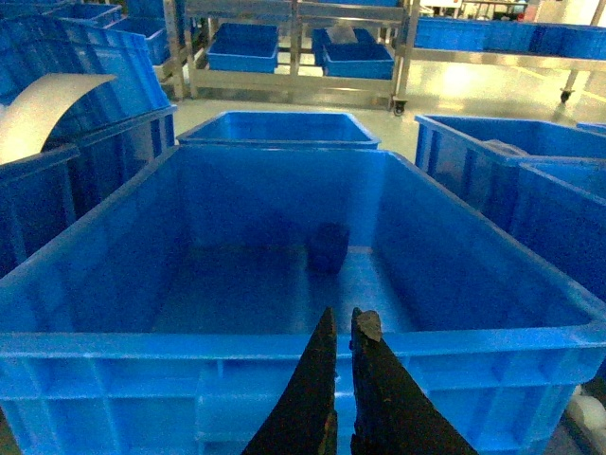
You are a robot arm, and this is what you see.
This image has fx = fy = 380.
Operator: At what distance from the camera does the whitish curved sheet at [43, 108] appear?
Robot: 47.1 cm
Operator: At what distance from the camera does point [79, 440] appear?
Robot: 18.7 cm
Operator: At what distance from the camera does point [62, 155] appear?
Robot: 47.0 cm
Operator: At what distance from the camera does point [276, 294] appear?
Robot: 49.1 cm
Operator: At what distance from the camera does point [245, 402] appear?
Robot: 16.5 cm
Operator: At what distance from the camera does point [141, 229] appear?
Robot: 36.8 cm
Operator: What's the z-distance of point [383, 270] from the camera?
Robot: 53.9 cm
